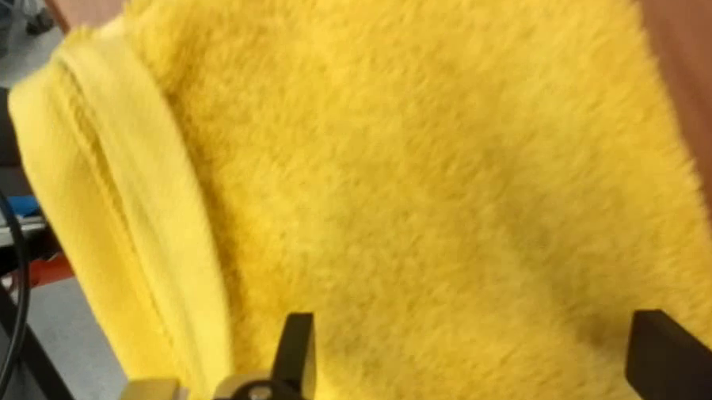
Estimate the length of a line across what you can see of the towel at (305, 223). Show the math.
Real span ≈ 19.4 cm
Endpoints: (51, 223), (710, 223)
Span in pixels = 710 - 51 = 659 px
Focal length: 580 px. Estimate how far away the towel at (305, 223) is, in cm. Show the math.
Distance from the camera = focal length · real span / span in pixels = 580 · 19.4 / 659 = 17.1 cm
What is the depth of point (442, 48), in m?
0.174
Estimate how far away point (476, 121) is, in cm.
17.5
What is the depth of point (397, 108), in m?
0.175
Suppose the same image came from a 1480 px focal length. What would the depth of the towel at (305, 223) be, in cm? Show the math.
Distance from the camera = focal length · real span / span in pixels = 1480 · 19.4 / 659 = 43.6 cm
